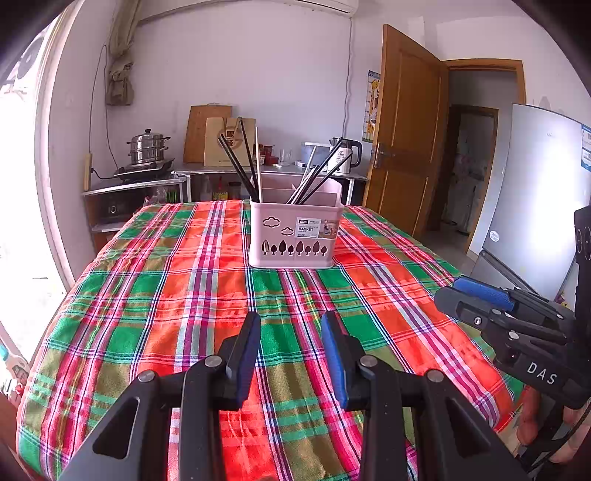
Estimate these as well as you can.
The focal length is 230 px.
In camera coordinates, the spot at (x=389, y=96) has a depth of 112.1 centimeters.
The picture puts the spot at (x=185, y=239) at a depth of 42.8 centimeters.
The direct distance between the spot at (x=264, y=90) and the spot at (x=267, y=76) works out to 12.7 centimeters.
The distance from the camera to the spot at (x=432, y=430) comes out to 4.3 centimeters.
